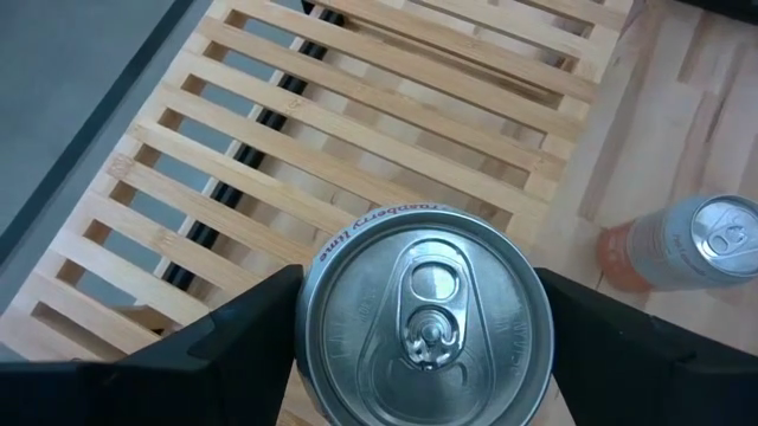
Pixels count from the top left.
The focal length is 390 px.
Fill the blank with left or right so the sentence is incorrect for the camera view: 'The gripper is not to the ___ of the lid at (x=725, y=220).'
Left.

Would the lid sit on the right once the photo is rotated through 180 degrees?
No.

